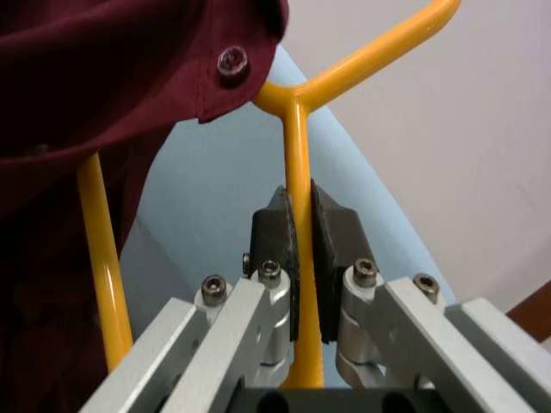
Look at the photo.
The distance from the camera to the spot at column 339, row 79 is 0.124 meters.
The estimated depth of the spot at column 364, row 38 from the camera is 0.553 meters.
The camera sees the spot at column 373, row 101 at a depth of 0.569 meters.
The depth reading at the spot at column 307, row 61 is 0.588 meters.
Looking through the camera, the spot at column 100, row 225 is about 0.123 meters away.
